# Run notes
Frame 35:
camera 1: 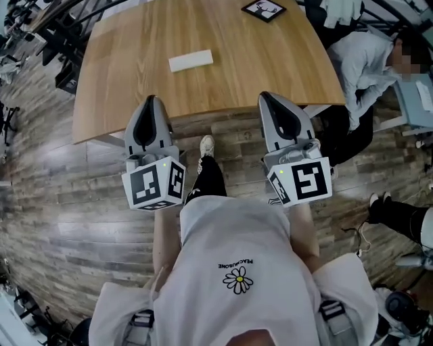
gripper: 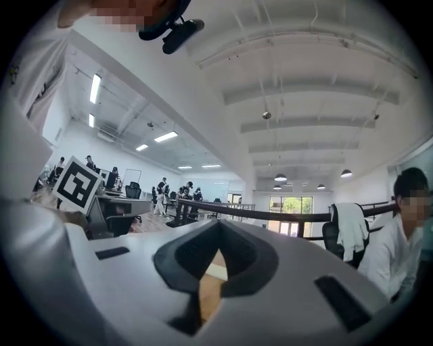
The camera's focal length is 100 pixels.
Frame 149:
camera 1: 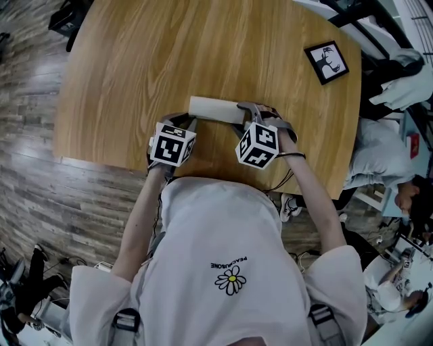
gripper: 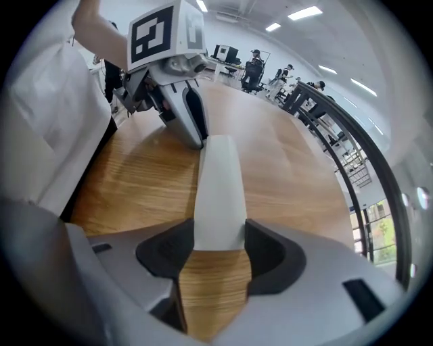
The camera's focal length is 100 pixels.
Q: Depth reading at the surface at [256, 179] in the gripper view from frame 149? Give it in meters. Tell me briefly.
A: Depth: 0.17 m.
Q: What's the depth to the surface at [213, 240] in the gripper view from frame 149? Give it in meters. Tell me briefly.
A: Looks like 0.10 m.
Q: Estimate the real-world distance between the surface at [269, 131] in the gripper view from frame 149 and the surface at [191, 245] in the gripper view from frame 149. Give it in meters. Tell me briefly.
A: 0.34 m
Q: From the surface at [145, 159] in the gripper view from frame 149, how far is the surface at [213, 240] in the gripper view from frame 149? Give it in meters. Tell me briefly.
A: Approximately 0.15 m.
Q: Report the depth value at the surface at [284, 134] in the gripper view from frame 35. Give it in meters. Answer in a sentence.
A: The depth is 3.28 m.
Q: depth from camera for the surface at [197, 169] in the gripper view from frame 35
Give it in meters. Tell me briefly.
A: About 6.27 m from the camera.
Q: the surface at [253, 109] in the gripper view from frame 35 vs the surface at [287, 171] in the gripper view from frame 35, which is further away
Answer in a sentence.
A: It's the surface at [287, 171] in the gripper view from frame 35.
